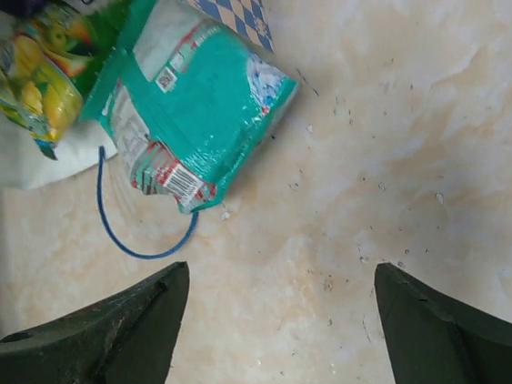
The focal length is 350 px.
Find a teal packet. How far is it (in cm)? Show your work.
Pixel: (185, 99)
Edge pixels: (131, 182), (227, 27)
Span in the image = √((227 − 131)² + (182 − 27)²) = 182 px
True span ≈ 11.0 cm
Depth = focal length × true span / span in the image = 350 × 11.0 / 182 = 21.2 cm
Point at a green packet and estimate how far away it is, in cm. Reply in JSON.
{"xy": [53, 56], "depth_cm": 27.0}
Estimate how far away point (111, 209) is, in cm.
31.0
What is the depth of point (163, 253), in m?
0.277
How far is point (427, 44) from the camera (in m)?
0.178
